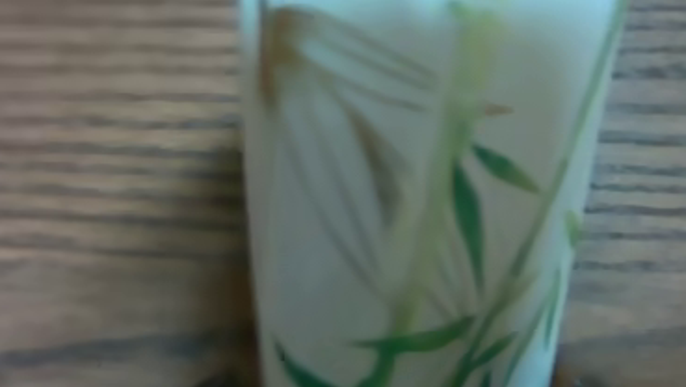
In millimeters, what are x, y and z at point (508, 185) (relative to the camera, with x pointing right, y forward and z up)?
(21, 76, 1)

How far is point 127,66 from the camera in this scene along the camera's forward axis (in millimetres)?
115

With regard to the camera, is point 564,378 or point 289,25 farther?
point 564,378

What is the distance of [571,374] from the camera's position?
0.106 meters

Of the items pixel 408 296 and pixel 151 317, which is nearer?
pixel 408 296

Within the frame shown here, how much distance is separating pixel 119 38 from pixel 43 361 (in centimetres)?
6.2

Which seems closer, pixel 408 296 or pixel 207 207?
pixel 408 296

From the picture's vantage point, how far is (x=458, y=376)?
78 mm

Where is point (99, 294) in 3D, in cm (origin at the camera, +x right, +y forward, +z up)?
(-4.5, 11.6, -1.9)

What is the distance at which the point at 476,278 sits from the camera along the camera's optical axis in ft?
0.250

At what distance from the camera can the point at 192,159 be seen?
4.48 inches

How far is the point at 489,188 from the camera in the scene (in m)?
0.075

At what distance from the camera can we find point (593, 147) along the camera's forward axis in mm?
102

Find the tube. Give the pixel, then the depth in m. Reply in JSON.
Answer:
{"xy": [422, 190], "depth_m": 0.073}

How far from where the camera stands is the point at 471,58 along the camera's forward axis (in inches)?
2.80

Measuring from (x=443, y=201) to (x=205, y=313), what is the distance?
0.059 meters

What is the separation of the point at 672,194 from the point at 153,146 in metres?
0.095
